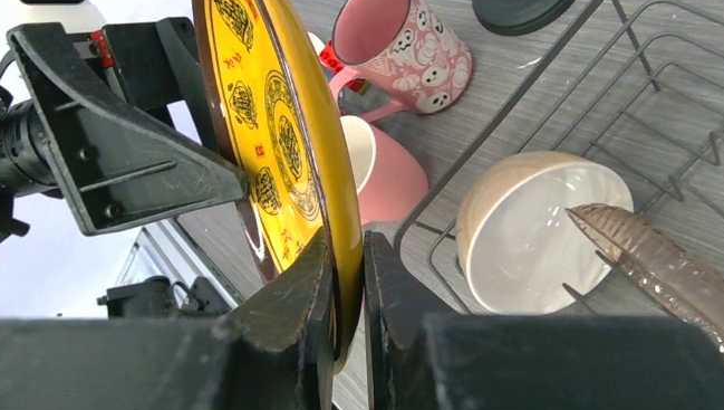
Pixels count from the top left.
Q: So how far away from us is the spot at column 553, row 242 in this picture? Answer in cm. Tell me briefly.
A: 34.8 cm from the camera.
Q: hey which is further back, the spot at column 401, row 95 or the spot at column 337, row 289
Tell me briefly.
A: The spot at column 401, row 95, by depth.
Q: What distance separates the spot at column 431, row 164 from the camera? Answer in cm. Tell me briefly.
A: I'd say 47.8 cm.
